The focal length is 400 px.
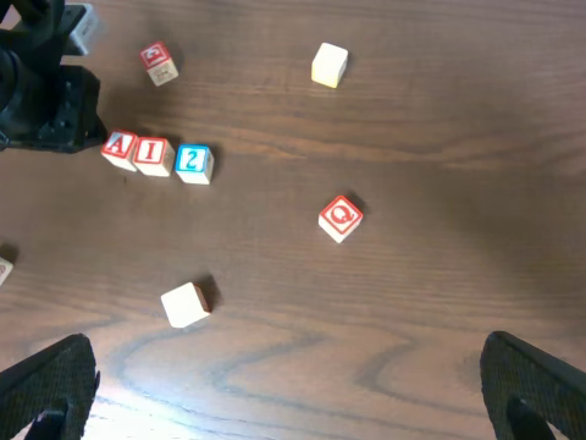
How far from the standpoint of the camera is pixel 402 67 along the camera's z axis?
1.487 ft

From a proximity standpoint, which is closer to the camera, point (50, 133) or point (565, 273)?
point (50, 133)

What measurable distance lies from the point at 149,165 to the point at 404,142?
26.8cm

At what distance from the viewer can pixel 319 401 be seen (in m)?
0.36

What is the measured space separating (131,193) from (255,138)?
147 mm

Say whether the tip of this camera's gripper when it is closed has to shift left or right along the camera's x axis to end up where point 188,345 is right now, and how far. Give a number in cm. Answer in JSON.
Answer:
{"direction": "left", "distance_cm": 9.6}

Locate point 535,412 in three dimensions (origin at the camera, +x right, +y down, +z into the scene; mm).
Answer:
(48, 38, 79)

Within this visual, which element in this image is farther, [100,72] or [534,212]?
[100,72]

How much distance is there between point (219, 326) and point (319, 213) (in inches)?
5.87

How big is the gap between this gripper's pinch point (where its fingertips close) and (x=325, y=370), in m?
0.29

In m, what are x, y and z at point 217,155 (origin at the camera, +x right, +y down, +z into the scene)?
(-0.082, -0.070, 0.429)

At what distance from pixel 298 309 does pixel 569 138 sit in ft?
1.10

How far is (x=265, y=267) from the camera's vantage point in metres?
0.39

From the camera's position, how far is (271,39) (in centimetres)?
47.1

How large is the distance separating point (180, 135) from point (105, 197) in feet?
0.34

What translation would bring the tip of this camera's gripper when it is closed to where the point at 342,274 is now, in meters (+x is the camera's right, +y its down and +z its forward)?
(0.051, 0.018, 0.294)

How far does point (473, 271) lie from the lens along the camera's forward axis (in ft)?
1.26

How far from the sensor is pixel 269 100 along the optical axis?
44.6 cm

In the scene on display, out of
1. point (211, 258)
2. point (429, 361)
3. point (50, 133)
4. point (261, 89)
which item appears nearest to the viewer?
point (50, 133)

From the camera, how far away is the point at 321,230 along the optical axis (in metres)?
0.40

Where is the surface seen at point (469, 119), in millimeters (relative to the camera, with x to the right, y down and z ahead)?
(191, -109, 432)

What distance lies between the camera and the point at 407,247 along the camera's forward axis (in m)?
0.39

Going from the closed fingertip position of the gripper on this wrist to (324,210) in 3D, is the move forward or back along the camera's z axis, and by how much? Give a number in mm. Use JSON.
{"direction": "forward", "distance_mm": 282}

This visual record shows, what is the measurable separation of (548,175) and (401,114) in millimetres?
163

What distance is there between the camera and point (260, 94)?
44.9cm

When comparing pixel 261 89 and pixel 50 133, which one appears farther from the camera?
pixel 261 89

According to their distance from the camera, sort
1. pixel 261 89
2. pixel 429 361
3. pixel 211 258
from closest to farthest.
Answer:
1. pixel 429 361
2. pixel 211 258
3. pixel 261 89
